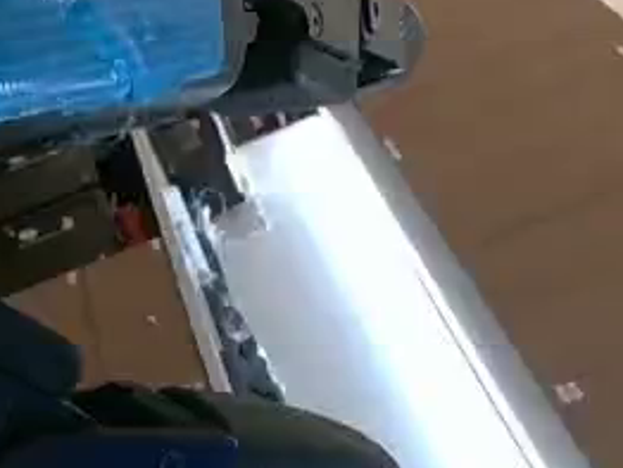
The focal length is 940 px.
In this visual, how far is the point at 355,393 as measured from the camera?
2694mm

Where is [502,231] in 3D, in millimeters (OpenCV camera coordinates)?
(522, -4, 2618)

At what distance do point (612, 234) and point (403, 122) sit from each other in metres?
0.822

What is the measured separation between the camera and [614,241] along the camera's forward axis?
2.503 metres

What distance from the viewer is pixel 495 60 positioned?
3.176 meters

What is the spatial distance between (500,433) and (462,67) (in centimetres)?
130.5

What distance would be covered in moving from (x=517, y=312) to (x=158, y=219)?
4.242 ft

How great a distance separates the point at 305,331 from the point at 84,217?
2.962 ft

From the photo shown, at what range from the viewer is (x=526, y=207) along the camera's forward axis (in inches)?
104.89

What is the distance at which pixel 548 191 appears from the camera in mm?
2691

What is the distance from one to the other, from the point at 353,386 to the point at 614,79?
125.3cm

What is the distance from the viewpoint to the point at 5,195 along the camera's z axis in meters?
3.403

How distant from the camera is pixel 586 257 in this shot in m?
2.484

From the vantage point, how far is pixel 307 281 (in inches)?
122.01

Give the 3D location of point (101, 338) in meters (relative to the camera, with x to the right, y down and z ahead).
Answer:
(-0.619, 0.308, 2.692)

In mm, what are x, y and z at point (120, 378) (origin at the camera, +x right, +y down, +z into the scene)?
(-536, 406, 2561)

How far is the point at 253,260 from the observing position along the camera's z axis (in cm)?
323.7
